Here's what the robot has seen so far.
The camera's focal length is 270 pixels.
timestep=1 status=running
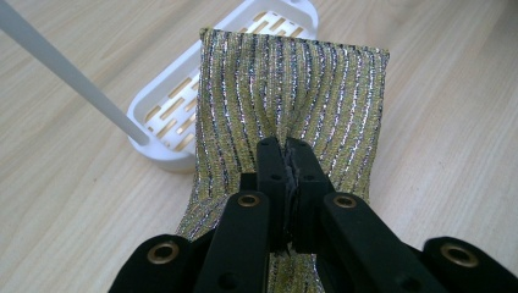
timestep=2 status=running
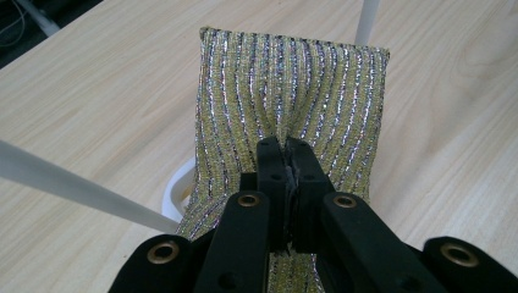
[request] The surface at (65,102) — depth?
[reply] 23.9 centimeters
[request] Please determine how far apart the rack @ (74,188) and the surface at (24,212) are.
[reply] 17.8 centimeters
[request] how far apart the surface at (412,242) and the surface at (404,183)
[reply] 3.7 centimeters
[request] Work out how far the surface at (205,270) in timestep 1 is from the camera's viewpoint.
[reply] 5.1 centimeters
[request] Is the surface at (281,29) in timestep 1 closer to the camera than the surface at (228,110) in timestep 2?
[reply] no
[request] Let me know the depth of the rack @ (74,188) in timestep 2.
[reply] 7.5 centimeters
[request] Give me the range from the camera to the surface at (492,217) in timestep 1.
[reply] 16.1 centimeters
